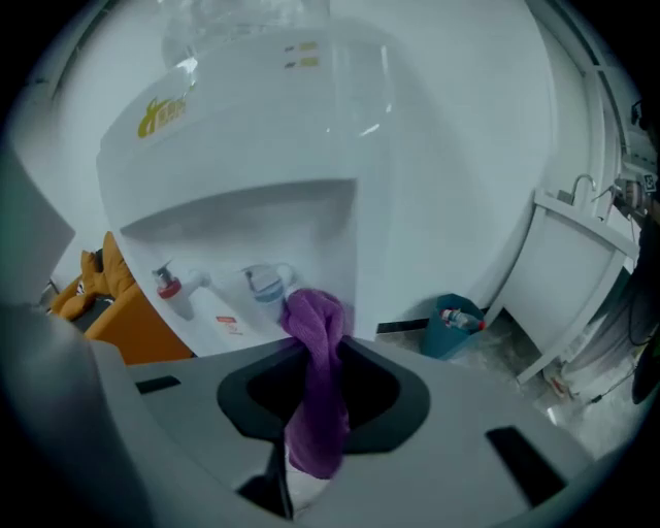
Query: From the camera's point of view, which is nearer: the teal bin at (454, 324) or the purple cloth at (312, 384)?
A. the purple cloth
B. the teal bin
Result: A
